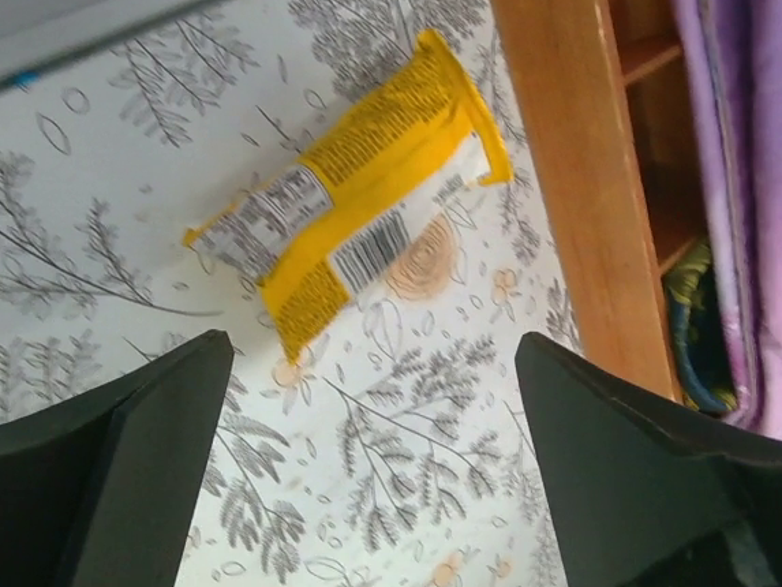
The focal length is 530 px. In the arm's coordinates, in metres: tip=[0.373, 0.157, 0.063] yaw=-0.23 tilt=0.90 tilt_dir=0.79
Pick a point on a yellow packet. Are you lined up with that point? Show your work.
Yellow packet: at (329, 224)
Spot straight below the gripper: (317, 319)
Error right in the image ≈ 0.002 m
Error up in the image ≈ 0.031 m
Image right, in the arm's axes = (cos(yaw), sin(yaw)) = (cos(-0.23), sin(-0.23)) = (0.974, -0.228)
Image up, in the arm's axes = (-sin(yaw), cos(yaw)) = (0.228, 0.974)
Move = error right * image right + error up * image up = 0.002 * (0.974, -0.228) + 0.031 * (0.228, 0.974) = (0.009, 0.030) m
New position = tip + move = (0.373, 0.157) + (0.009, 0.030) = (0.382, 0.187) m
Length of the move = sqrt(0.009^2 + 0.030^2) = 0.031 m
Lined up (within 0.02 m)? 0.031 >= 0.02, so no
